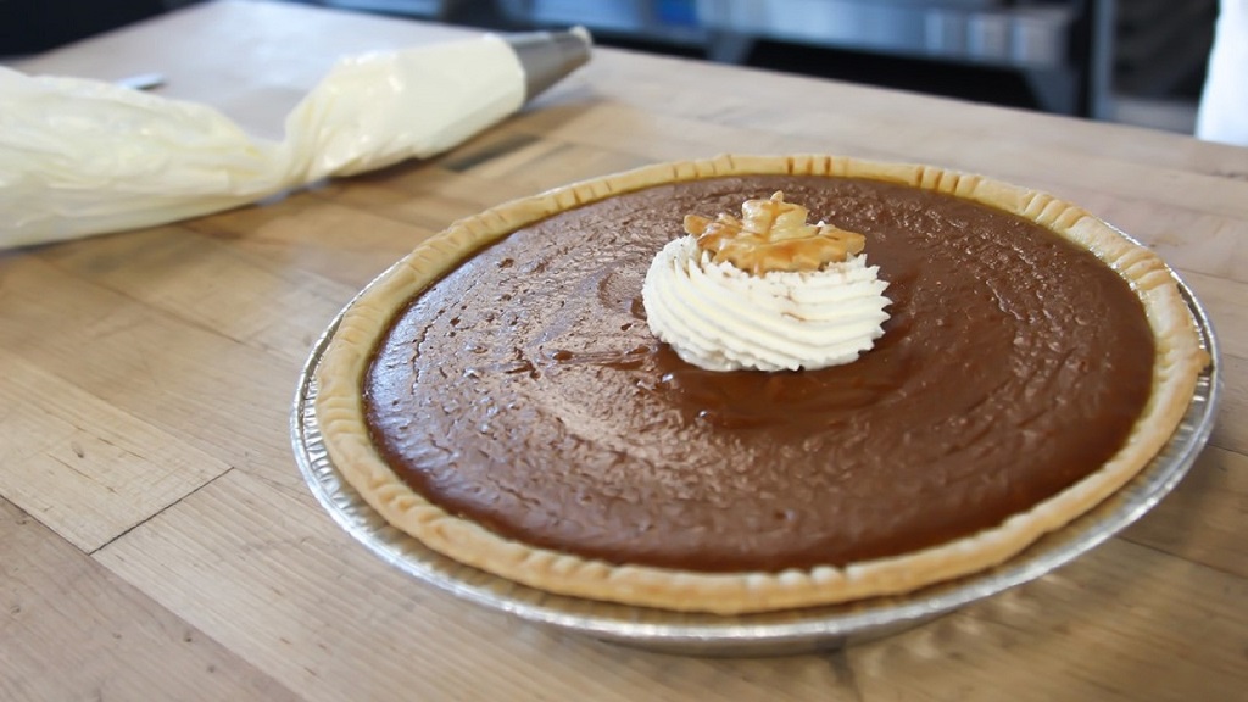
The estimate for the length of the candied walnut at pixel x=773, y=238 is five centimetres.
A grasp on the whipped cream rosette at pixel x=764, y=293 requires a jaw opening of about seven centimetres.
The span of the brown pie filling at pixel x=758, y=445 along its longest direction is twenty-one centimetres.
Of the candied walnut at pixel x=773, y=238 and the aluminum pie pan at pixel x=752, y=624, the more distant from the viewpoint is the candied walnut.
